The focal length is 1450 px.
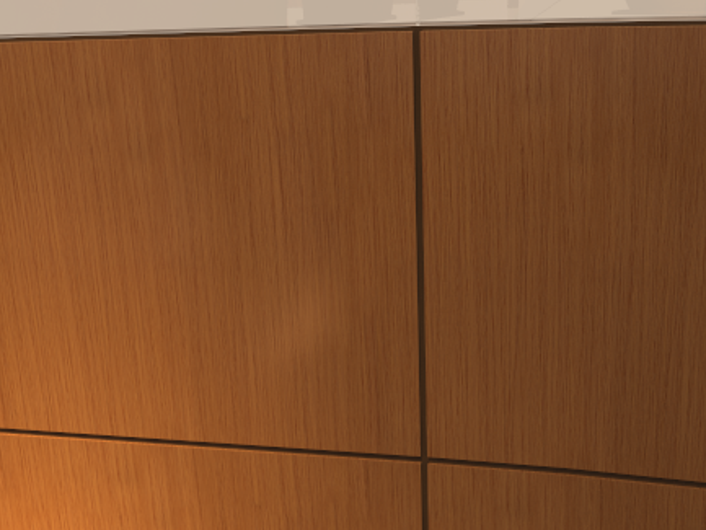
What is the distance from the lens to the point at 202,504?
6.05ft

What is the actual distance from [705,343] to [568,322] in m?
0.15

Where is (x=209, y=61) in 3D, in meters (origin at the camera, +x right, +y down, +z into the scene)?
(-0.16, -0.23, 1.64)

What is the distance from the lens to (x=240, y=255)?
1716 millimetres

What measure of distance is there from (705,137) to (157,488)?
795 millimetres

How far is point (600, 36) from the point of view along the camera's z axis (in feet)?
5.07

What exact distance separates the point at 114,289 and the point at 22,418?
0.24 m

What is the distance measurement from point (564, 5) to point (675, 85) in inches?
5.5

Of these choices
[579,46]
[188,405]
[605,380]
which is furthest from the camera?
[188,405]

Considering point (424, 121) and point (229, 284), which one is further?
point (229, 284)

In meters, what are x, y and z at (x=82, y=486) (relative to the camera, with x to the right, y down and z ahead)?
(-0.36, 0.29, 1.88)

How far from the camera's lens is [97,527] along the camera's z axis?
6.21 feet

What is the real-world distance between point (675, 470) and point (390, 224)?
1.40 ft

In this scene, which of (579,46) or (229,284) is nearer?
(579,46)

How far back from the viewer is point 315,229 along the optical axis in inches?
66.4

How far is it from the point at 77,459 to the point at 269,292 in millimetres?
369

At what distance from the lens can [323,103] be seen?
64.3 inches

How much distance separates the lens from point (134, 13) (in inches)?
64.9

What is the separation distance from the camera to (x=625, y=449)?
1689 mm

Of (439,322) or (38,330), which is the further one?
(38,330)

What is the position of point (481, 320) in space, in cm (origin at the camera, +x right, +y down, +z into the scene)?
(14, 6, 168)

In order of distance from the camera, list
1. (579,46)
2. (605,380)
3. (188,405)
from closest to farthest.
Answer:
(579,46), (605,380), (188,405)

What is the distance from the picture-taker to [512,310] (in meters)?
1.67
